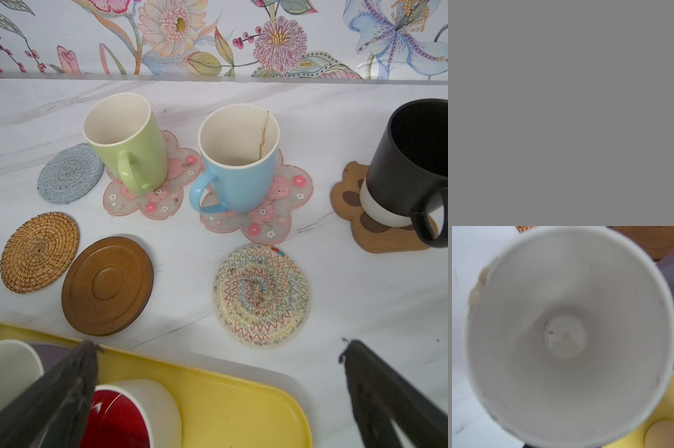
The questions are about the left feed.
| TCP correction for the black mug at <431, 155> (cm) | right: 23.0; up: 1.7 |
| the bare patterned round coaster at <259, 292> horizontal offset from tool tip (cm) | right: 4.9 |
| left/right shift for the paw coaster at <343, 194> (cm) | right: 16.4 |
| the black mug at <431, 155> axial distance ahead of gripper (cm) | 19.9 |
